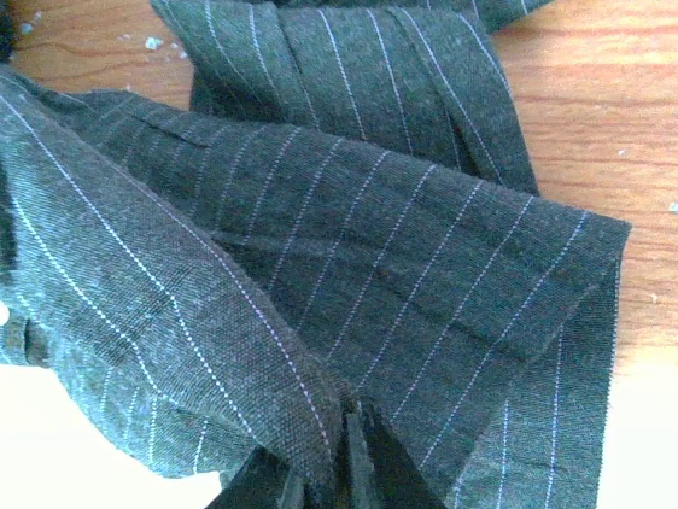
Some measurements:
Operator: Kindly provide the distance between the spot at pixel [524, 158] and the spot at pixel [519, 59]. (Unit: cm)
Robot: They're about 2.8 centimetres apart.
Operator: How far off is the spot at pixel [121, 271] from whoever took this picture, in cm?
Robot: 9.0 centimetres from the camera.
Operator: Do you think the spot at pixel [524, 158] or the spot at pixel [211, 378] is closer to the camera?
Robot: The spot at pixel [211, 378], I think.
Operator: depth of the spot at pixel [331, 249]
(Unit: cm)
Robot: Roughly 12.1 centimetres.
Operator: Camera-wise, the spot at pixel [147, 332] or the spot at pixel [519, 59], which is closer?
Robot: That would be the spot at pixel [147, 332].
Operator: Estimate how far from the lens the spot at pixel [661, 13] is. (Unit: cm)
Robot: About 11.5 centimetres.
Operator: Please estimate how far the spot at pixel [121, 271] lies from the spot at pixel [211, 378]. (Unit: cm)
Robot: About 2.9 centimetres.
